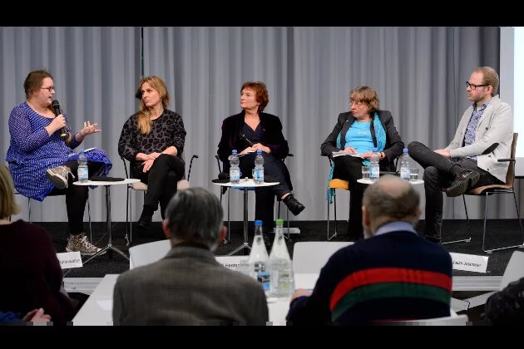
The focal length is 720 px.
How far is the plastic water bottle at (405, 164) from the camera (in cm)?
551.2
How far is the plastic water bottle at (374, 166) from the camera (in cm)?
550.0
